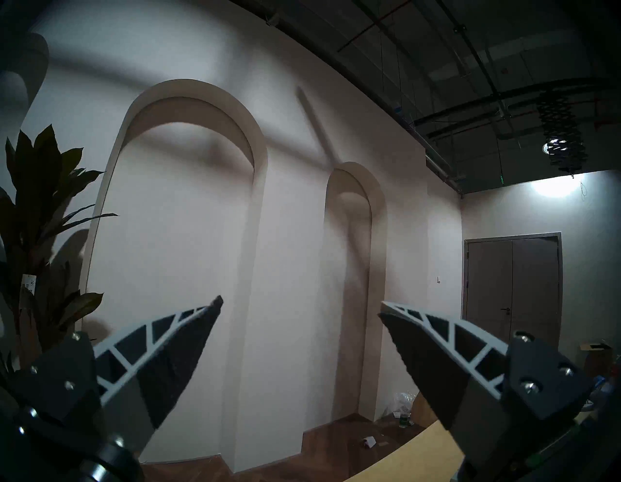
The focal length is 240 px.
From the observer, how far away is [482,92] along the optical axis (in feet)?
11.76

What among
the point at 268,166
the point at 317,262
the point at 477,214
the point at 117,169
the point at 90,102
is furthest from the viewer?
the point at 477,214

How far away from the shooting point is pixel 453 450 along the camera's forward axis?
0.47m

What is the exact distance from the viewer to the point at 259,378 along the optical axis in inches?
50.61

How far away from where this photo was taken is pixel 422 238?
262.0cm

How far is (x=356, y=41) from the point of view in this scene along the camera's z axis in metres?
3.23

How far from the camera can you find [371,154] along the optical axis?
2158mm

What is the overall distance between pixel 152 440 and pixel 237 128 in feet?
6.48

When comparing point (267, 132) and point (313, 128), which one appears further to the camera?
point (313, 128)

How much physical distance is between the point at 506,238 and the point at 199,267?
4.44 metres

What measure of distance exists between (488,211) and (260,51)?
430.3 cm

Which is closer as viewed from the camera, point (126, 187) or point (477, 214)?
point (126, 187)

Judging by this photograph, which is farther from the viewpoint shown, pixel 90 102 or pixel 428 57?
pixel 428 57

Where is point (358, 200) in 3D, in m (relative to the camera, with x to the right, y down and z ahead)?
(0.528, -0.379, 2.274)

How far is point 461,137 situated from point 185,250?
536.1 centimetres

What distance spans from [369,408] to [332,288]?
3.748ft

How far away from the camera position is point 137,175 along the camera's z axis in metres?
1.16

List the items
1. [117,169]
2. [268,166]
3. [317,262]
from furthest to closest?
1. [317,262]
2. [268,166]
3. [117,169]

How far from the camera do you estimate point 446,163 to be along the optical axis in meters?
3.50

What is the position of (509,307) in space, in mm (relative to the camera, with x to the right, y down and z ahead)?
(3186, 1055, 3171)

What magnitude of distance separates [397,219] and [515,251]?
2.63 metres

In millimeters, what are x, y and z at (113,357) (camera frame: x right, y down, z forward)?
(-58, 36, 61)

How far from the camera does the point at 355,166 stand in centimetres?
205.0
